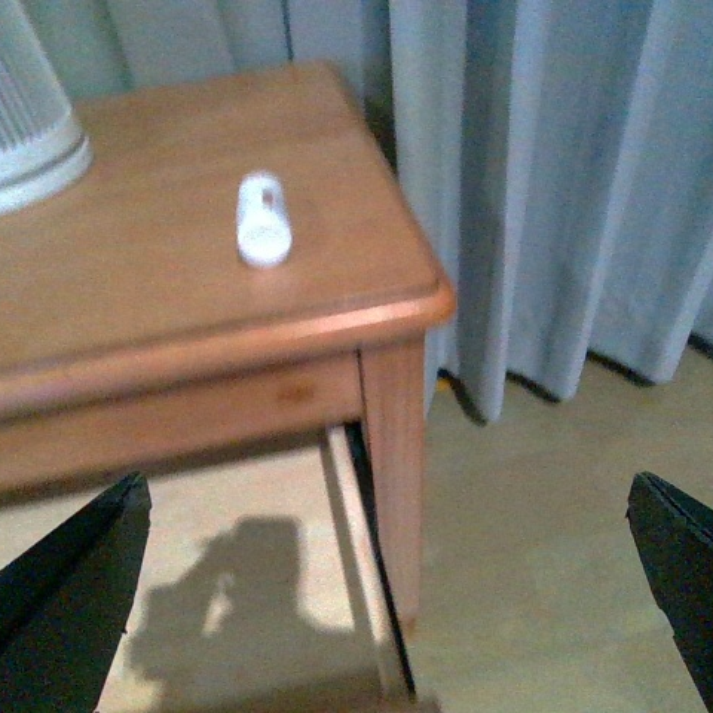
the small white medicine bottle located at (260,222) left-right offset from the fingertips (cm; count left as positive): 5.1
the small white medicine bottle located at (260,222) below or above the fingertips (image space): above
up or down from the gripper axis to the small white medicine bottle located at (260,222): down
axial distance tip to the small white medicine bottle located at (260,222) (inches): 9.7
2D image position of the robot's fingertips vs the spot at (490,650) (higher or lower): higher
